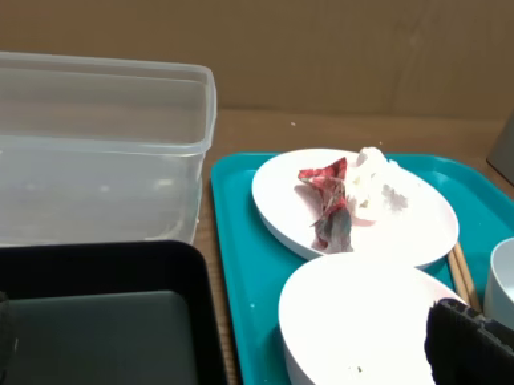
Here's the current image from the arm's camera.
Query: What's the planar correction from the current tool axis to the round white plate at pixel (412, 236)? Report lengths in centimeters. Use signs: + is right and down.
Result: 17.1, 15.9
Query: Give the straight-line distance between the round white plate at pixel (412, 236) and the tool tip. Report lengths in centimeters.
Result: 34.2
